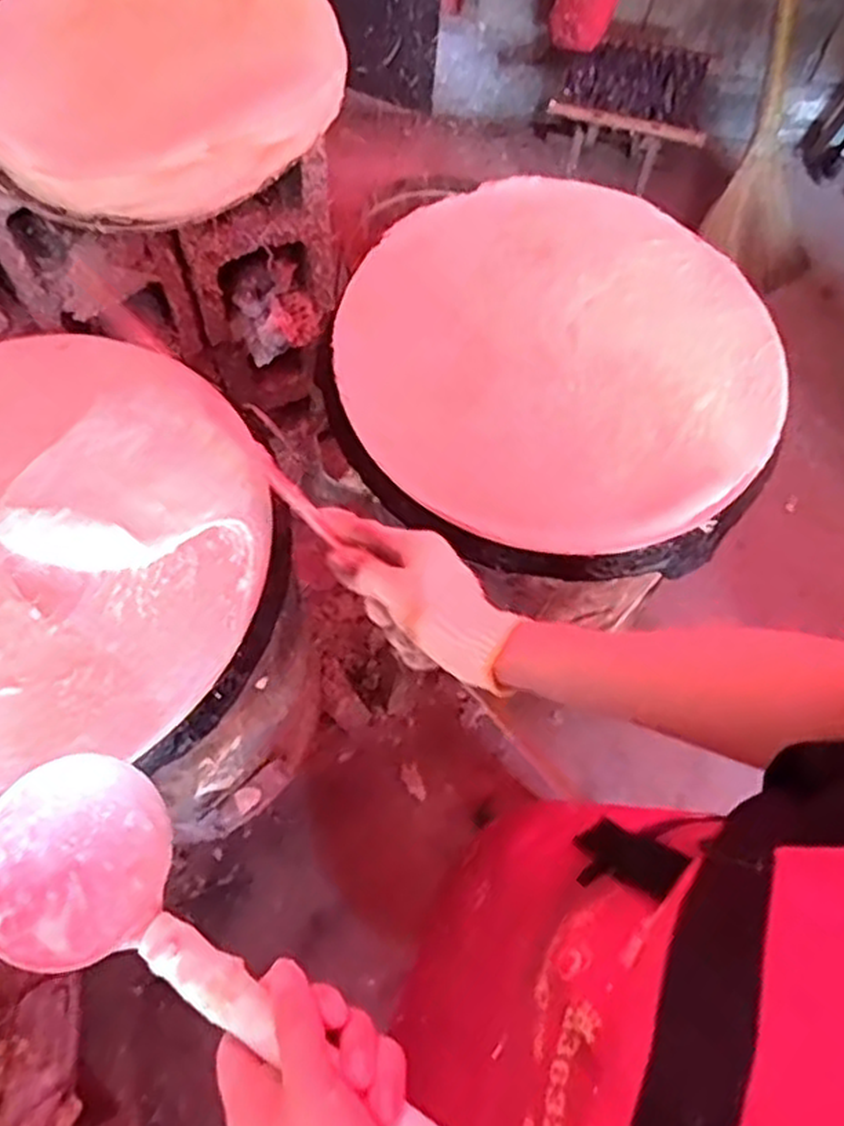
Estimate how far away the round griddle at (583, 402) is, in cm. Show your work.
Edges: (321, 378), (788, 378)
Real size: about 40.1 cm
Size in the image = 788 - 321 = 467 px
Focal length: about 800 px
Distance from the camera = focal length * real size / size in the image = 800 * 40.1 / 467 = 68.7 cm
